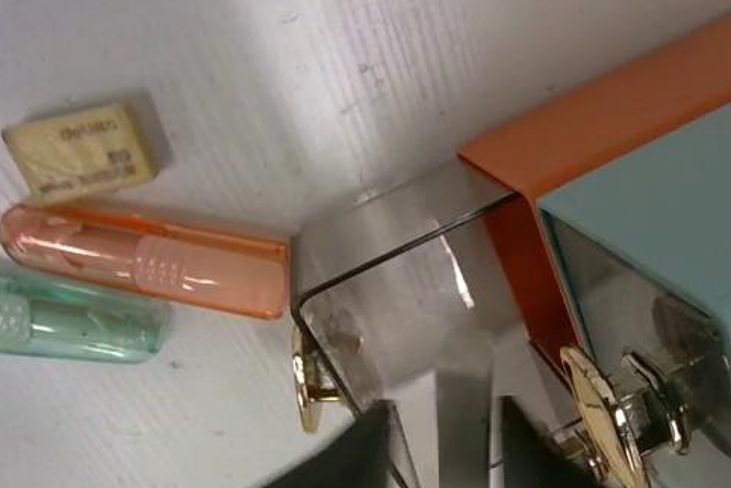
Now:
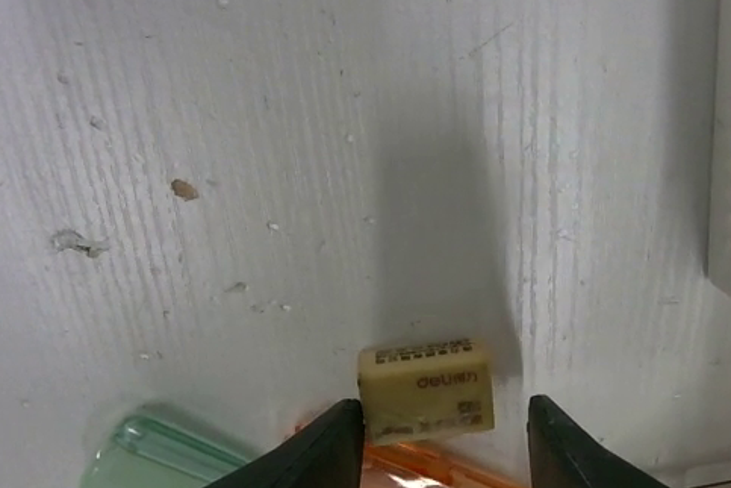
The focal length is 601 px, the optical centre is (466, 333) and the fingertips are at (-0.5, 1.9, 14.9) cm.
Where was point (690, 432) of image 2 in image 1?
[377, 143]
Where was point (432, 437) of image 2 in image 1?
[98, 191]
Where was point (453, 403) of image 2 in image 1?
[103, 154]
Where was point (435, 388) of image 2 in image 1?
[79, 140]
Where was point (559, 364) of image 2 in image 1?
[213, 106]
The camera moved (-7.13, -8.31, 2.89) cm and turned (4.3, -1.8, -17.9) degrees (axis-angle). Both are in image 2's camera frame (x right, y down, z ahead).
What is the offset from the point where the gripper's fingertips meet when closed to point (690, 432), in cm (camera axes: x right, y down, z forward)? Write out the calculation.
In image 1: (377, 143)
Lens distortion: small
Without the rotation = (377, 143) rotated by (-4.3, 1.8, 17.9) degrees = (452, 177)
Disparity in y = 177 - 432 = -255 px
Pixels from centre = 177 - 333 = -156 px
Depth = (focal length * move down - pixels from centre * move ahead) / disparity = (601 * (-8.31) - (-156) * 2.89) / (-255) = (-4994.31 - (-450.84)) / (-255) = -4543.47 / (-255) = 17.8 cm
Right of the camera = (x - centre x) * depth / focal length = (690 - 466) * 17.8 / 601 = 6.6 cm
Down from the camera = (y - centre y) * depth / focal length = (432 - 333) * 17.8 / 601 = 2.9 cm
From the fingertips = (right, down, depth) - fingertips = (6.6, 2.9, 17.8) - (-0.5, 1.9, 14.9) = (7.1, 1.0, 2.9) cm
Would closing now pinch that exact spot? no
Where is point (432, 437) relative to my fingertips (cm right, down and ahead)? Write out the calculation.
In image 1: (98, 191)
Lens distortion: small
Without the rotation = (98, 191) rotated by (-4.3, 1.8, 17.9) degrees = (182, 140)
Disparity in y = 140 - 437 = -297 px
Pixels from centre = 140 - 333 = -193 px
Depth = (focal length * move down - pixels from centre * move ahead) / disparity = (601 * (-8.31) - (-193) * 2.89) / (-297) = (-4994.31 - (-557.77)) / (-297) = -4436.54 / (-297) = 14.9 cm
Right of the camera = (x - centre x) * depth / focal length = (432 - 466) * 14.9 / 601 = -0.8 cm
Down from the camera = (y - centre y) * depth / focal length = (437 - 333) * 14.9 / 601 = 2.6 cm
From the fingertips = (right, down, depth) - fingertips = (-0.8, 2.6, 14.9) - (-0.5, 1.9, 14.9) = (-0.3, 0.7, 0.0) cm
Would closing now pinch that exact spot? yes
